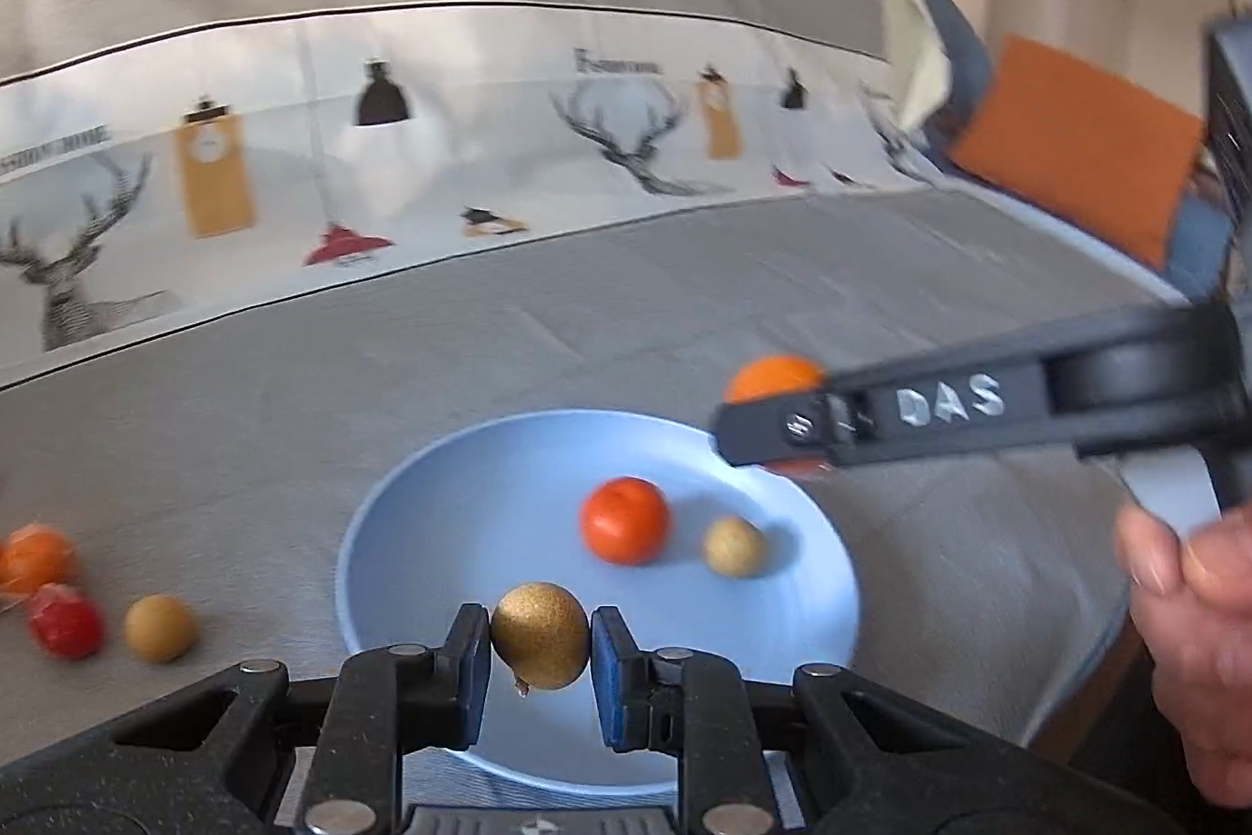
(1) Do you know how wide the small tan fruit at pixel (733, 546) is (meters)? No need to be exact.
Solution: approx. 0.03 m
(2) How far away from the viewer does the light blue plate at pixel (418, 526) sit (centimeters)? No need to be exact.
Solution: approx. 28 cm
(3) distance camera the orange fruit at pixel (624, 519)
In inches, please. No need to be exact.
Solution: approx. 11 in
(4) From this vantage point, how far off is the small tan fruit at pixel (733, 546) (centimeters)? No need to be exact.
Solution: approx. 27 cm
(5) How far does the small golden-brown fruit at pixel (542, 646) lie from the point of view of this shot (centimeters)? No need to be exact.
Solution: approx. 14 cm
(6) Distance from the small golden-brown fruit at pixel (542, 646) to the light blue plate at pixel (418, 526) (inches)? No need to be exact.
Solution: approx. 6 in
